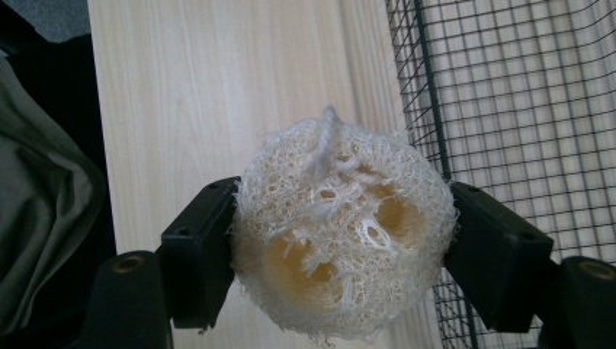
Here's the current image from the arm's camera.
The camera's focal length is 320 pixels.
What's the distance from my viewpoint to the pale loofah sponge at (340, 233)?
Around 2.8 inches
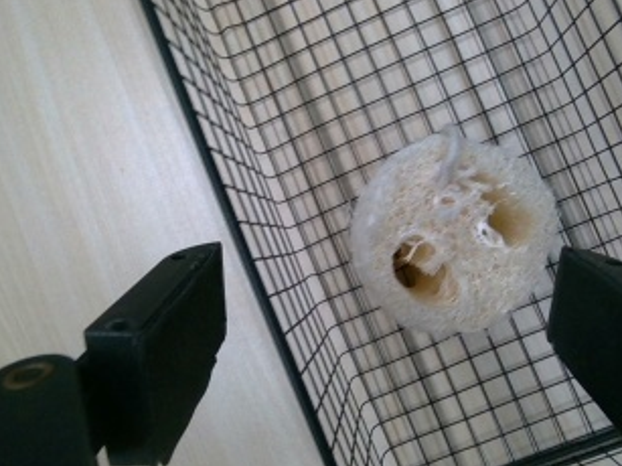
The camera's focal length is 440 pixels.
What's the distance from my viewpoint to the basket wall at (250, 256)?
Around 5.5 inches
